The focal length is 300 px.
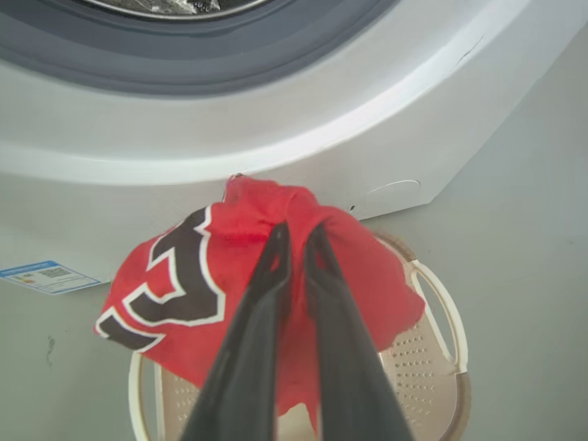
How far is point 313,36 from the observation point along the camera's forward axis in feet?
0.66

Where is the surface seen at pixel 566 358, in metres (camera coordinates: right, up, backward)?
(0.407, -0.208, -0.427)

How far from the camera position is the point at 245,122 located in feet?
0.85

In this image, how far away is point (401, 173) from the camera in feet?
1.20

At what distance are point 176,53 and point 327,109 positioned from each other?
127mm

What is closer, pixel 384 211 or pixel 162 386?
pixel 162 386

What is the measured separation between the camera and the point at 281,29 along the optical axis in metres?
0.21

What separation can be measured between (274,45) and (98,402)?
49.0cm

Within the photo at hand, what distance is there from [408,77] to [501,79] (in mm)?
86

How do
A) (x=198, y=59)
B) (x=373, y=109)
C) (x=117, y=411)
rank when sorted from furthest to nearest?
(x=117, y=411) > (x=373, y=109) > (x=198, y=59)

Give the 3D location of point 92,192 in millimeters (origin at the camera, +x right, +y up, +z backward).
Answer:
(-173, 24, -262)

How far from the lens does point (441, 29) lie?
21.6cm

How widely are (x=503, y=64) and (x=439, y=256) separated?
33.3 centimetres

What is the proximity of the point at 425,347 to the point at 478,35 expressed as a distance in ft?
1.02

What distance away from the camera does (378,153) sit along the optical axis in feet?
1.02

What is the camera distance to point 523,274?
48.4 cm

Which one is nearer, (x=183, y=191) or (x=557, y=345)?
(x=183, y=191)

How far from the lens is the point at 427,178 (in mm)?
397

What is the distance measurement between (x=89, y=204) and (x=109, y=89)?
12.2 cm

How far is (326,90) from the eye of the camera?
24.7 cm

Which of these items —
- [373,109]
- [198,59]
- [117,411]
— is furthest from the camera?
[117,411]

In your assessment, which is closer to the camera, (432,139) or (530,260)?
(432,139)

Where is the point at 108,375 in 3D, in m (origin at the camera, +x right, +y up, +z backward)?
(-0.258, -0.215, -0.426)
